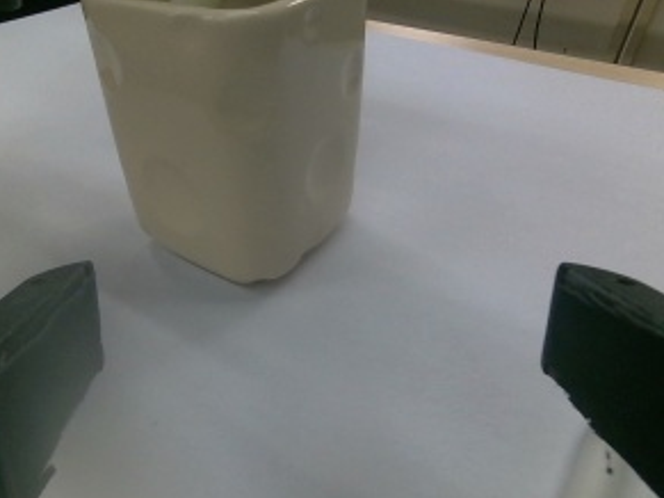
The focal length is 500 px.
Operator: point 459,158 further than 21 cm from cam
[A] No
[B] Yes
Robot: [B]
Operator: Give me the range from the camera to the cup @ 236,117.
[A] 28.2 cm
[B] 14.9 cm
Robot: [B]
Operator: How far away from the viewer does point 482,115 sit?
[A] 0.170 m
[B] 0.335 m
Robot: [B]
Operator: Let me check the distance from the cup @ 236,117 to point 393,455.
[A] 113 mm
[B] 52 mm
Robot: [A]
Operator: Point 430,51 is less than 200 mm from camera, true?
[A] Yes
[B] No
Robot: [B]
